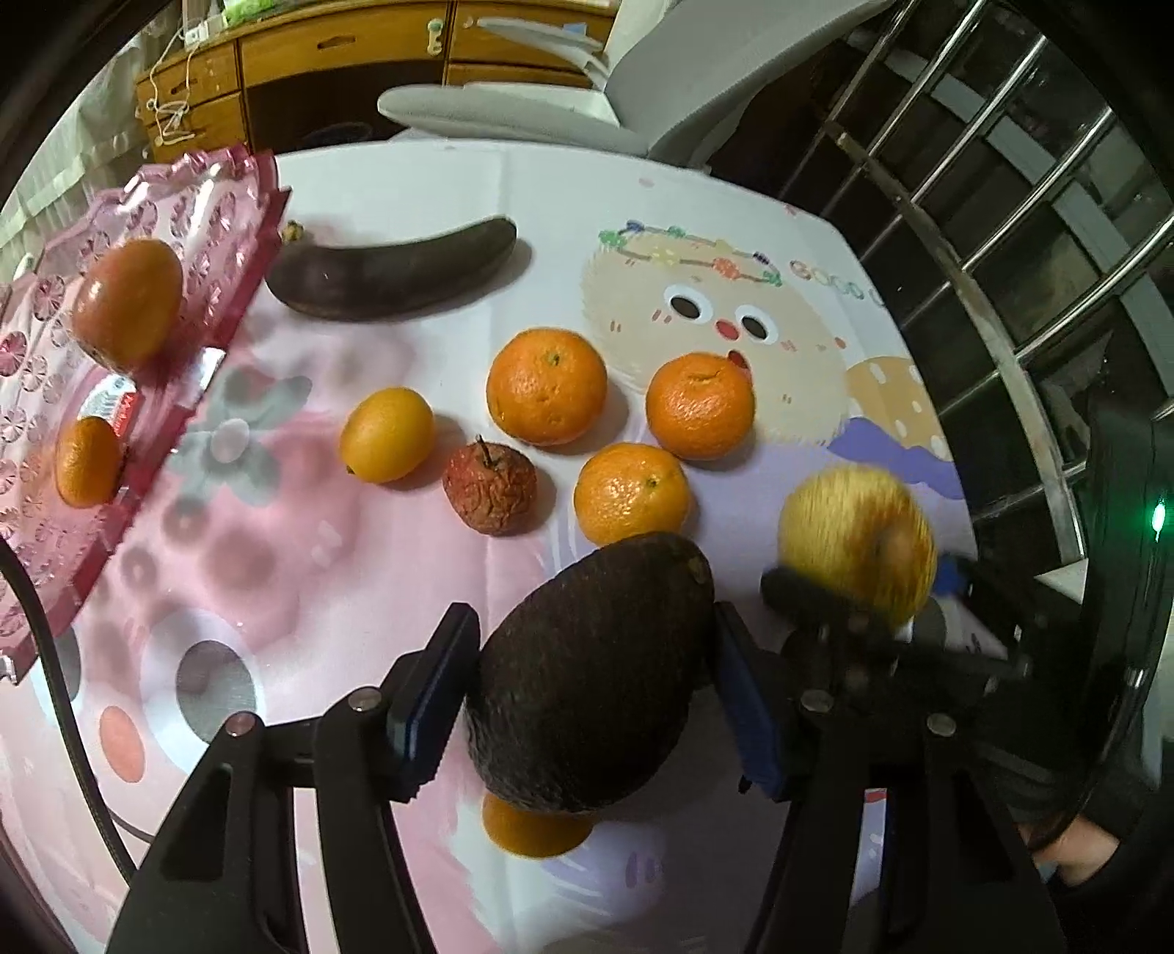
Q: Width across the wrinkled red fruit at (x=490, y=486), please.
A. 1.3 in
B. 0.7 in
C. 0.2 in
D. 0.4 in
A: A.
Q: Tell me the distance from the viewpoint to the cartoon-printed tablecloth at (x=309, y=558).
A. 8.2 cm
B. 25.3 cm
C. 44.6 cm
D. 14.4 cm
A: D.
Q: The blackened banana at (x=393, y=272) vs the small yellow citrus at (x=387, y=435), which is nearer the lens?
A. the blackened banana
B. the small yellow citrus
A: B.
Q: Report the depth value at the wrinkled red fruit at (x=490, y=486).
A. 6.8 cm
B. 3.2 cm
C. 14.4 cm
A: C.
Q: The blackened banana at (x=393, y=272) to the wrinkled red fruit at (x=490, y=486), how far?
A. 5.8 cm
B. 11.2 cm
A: B.
